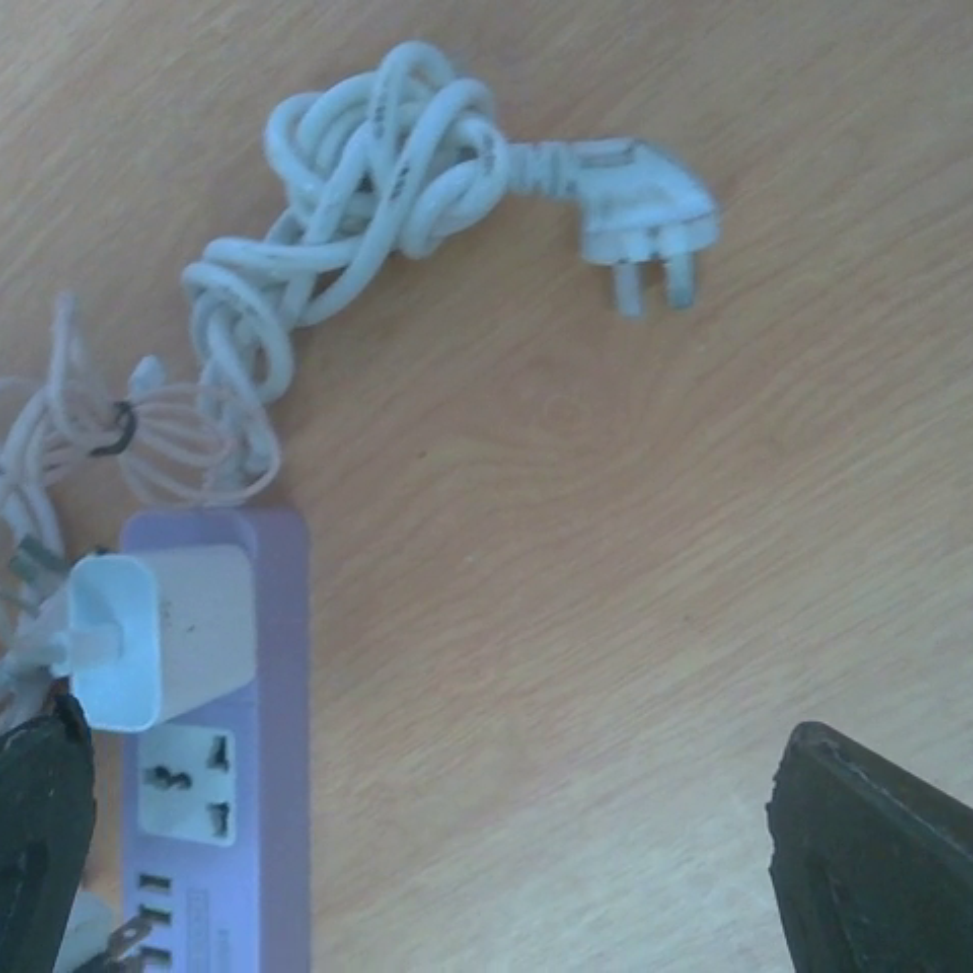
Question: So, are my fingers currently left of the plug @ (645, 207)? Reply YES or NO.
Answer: YES.

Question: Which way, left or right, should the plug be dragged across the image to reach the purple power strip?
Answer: Left.

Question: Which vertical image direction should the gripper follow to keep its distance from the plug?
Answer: Down.

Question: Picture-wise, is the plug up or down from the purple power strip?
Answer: Up.

